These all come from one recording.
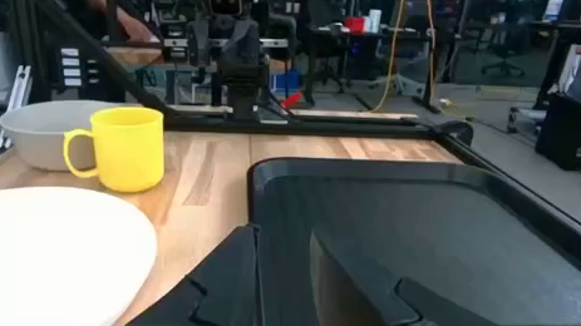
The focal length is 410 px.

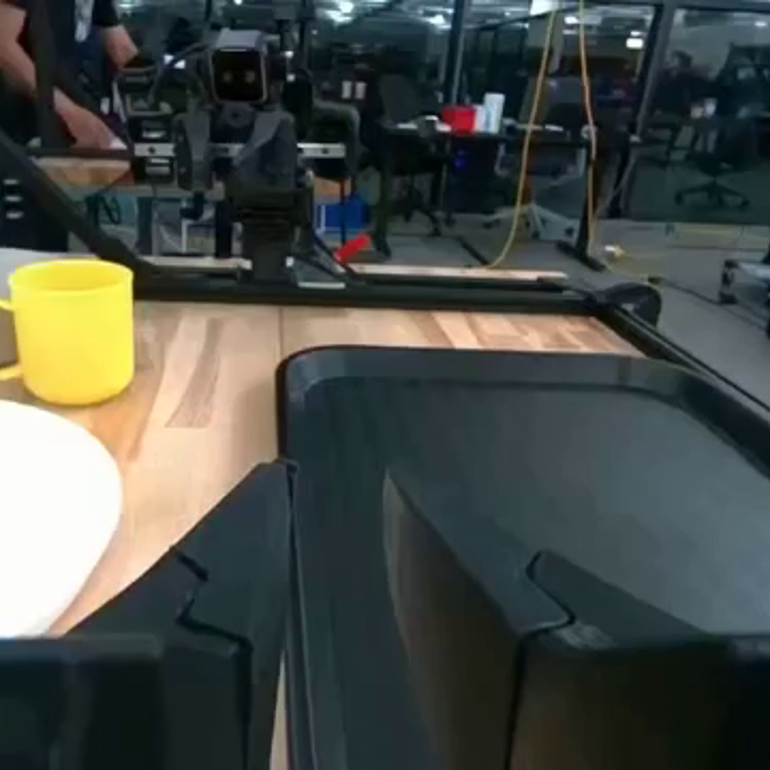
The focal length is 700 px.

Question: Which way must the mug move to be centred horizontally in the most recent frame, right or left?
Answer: right

